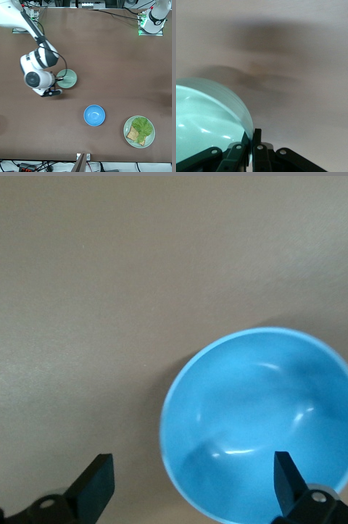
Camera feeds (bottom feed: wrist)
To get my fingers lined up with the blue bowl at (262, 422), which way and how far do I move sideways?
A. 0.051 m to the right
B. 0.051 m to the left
A
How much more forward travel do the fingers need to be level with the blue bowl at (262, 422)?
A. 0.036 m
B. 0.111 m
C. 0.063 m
C
